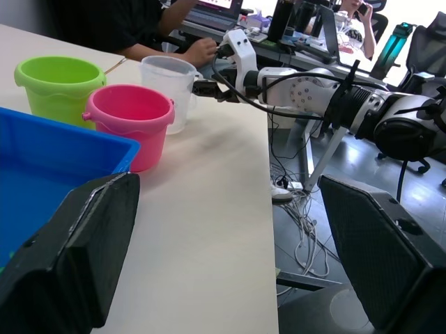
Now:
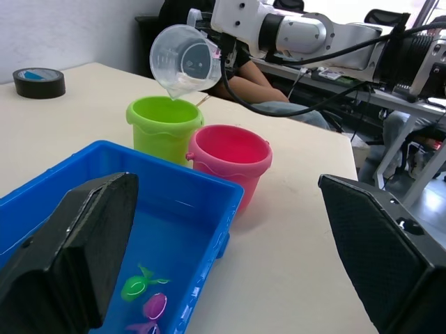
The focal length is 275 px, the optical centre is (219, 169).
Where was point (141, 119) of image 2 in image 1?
[31, 80]
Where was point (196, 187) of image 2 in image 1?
[94, 147]
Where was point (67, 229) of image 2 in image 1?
on the gripper
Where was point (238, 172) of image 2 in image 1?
[137, 129]
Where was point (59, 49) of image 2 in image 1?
out of view
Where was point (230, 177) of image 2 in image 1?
[129, 135]
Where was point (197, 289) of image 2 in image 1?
hidden
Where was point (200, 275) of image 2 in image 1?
hidden
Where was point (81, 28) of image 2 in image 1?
out of view
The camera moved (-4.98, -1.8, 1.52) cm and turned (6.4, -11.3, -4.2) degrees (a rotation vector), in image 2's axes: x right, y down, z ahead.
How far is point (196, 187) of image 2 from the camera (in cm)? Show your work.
Same point in image 1: (94, 147)
Lens distortion: small
Without the rotation = (94, 147) rotated by (-6.4, 11.3, 4.2) degrees = (156, 172)
Shift in x = 156 − 196 = -40 px
Pixels from centre = 156 − 219 = -63 px
Depth = (focal length × move right − pixels from centre × move ahead) / shift = (275 × (-4.98) − (-63) × 1.52) / (-40) = (-1369.5 − (-95.76)) / (-40) = -1273.74 / (-40) = 31.8 cm
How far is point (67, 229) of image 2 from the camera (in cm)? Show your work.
Same point in image 1: it moves with the camera, so can't triangulate
Depth by eye ≈ 6.1 cm
